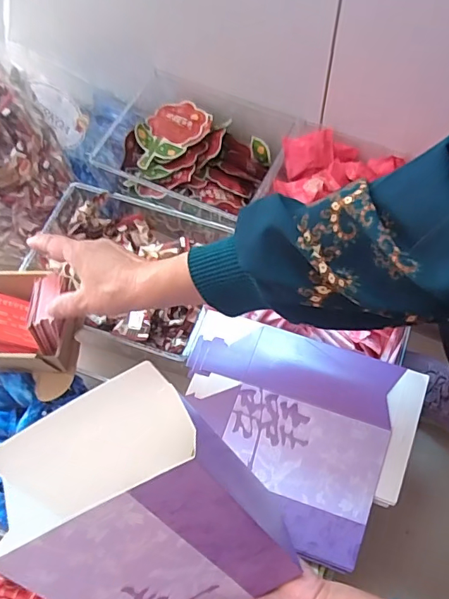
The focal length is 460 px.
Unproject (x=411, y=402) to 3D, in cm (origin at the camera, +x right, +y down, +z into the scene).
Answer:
(21.0, 11.6, 49.2)

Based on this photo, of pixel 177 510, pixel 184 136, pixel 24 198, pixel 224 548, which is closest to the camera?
pixel 177 510

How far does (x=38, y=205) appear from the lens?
67.3 centimetres

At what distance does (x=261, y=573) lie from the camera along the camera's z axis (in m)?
0.340

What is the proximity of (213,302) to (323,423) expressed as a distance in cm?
20.3

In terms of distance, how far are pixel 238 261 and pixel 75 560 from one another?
232mm

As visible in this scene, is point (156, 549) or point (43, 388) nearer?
point (156, 549)

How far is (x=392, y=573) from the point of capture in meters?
0.554

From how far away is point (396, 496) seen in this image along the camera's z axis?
450 mm

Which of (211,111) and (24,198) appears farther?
(211,111)

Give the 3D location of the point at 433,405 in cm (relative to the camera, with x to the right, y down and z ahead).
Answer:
(28.9, 14.7, 60.3)

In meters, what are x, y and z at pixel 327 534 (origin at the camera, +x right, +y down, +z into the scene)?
(0.106, 0.242, 0.442)

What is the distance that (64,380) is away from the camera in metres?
0.567

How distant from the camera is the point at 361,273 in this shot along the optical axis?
0.318 metres

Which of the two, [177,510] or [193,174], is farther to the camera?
[193,174]

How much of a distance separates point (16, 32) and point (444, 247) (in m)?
0.865

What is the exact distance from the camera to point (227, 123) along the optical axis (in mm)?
780

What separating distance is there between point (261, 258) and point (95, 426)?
0.173m

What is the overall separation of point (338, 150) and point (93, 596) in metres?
0.657

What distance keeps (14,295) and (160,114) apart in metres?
0.389

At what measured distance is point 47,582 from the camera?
0.968 feet

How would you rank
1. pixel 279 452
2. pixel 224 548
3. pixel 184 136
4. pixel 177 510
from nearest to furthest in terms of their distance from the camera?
pixel 177 510 < pixel 224 548 < pixel 279 452 < pixel 184 136

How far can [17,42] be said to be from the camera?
881 mm
